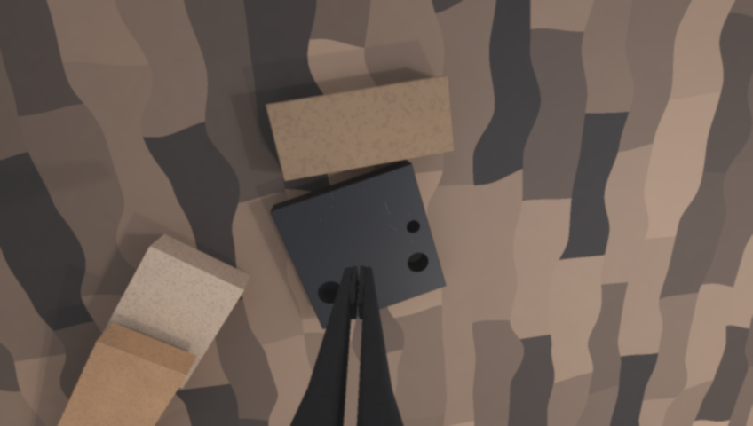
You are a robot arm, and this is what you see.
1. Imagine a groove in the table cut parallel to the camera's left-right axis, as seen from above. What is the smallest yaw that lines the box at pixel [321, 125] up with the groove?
9 deg.
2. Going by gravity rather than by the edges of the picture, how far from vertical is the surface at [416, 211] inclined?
90 deg.
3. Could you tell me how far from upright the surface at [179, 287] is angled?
90 deg.
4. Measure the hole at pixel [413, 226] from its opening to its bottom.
0.5 inches.
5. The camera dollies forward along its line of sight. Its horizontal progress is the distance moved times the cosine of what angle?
71 deg.
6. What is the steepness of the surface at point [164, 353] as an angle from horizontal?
80 deg.
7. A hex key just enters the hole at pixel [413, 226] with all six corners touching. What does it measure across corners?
0.4 inches.
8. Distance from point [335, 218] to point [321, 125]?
2.6 inches.
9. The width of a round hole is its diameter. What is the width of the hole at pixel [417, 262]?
0.7 inches.
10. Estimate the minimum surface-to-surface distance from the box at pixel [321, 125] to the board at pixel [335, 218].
0.2 inches.
